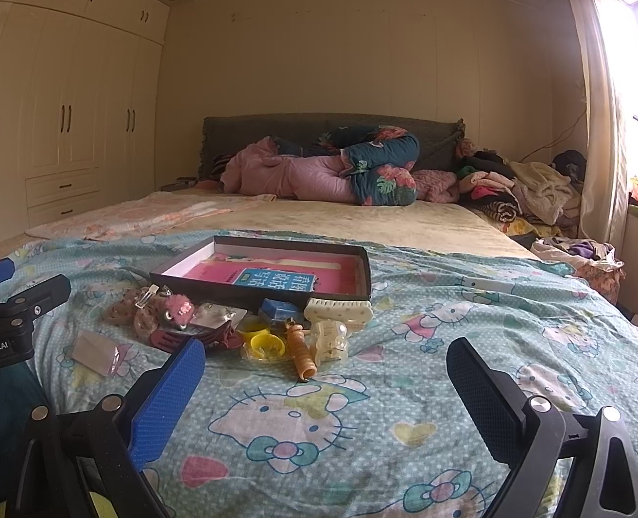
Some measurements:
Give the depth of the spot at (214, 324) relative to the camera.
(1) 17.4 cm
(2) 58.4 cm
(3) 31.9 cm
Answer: (3) 31.9 cm
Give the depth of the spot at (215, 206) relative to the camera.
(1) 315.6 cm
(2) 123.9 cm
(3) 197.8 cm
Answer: (2) 123.9 cm
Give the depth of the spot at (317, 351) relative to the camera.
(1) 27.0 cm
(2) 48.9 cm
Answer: (1) 27.0 cm
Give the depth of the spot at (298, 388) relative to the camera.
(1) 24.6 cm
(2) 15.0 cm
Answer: (1) 24.6 cm
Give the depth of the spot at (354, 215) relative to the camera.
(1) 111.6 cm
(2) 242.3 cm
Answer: (1) 111.6 cm
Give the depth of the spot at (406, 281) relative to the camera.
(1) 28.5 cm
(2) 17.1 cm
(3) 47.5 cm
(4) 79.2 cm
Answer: (3) 47.5 cm
